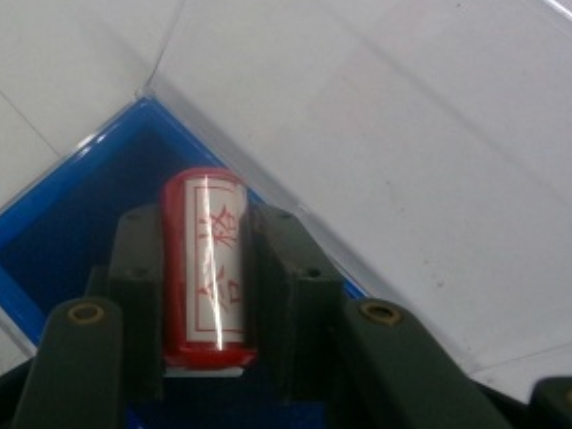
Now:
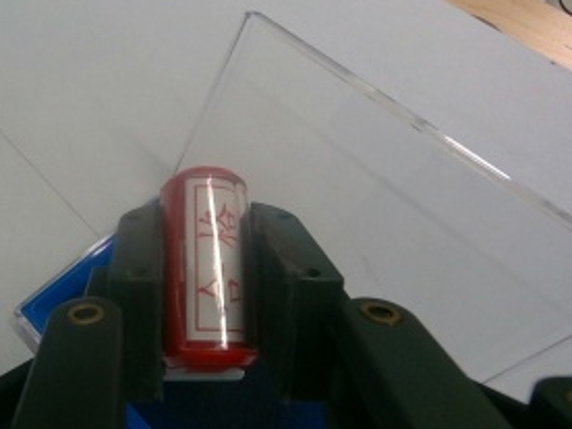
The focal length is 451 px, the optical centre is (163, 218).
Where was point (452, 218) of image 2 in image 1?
[502, 132]
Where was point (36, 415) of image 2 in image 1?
on the gripper
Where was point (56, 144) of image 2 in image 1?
[3, 33]
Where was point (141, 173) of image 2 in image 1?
[114, 72]
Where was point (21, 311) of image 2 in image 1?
out of view
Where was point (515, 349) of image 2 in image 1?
[561, 293]
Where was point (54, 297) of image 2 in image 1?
out of view
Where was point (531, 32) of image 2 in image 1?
out of view
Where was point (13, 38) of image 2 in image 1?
out of view
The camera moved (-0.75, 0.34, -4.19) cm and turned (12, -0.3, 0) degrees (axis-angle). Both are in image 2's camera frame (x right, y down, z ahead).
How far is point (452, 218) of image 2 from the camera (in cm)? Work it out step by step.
Same point in image 1: (502, 132)
Lens distortion: small
With the camera's turn undone = (502, 132) rotated by (-12, 0.3, 0) degrees = (500, 227)
Shift in x = 500 − 452 = 48 px
Pixels from centre = 500 − 163 = 337 px
Depth = (focal length × move right − pixels from centre × move ahead) / shift = (451 × (-0.75) − 337 × (-4.19)) / 48 = (-338.25 − (-1412.03)) / 48 = 1073.78 / 48 = 22.4 cm
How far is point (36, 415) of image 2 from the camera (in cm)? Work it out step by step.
Same point in image 1: it moves with the camera, so can't triangulate
Depth ≈ 5.2 cm
